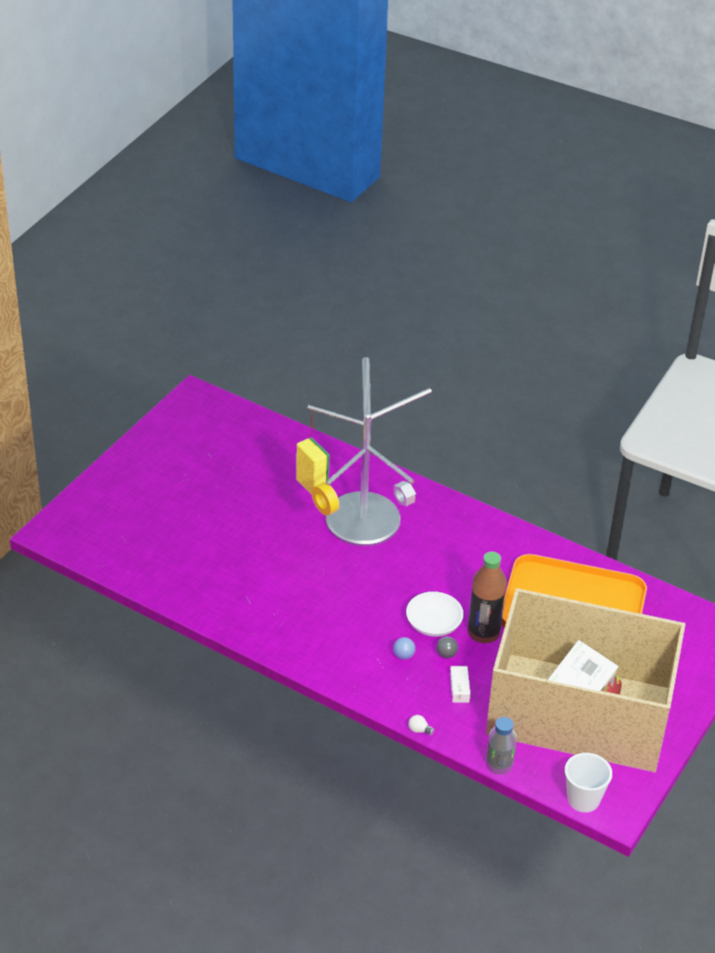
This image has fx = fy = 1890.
Which of the two, the bottle @ column 501, row 746 or the spot at pixel column 681, row 341, is further from the camera?
Answer: The spot at pixel column 681, row 341
What's the depth to the spot at pixel column 124, row 153?
Answer: 6.01 m
What's the camera depth reading for the ball @ column 447, row 647?
Answer: 3.40 m
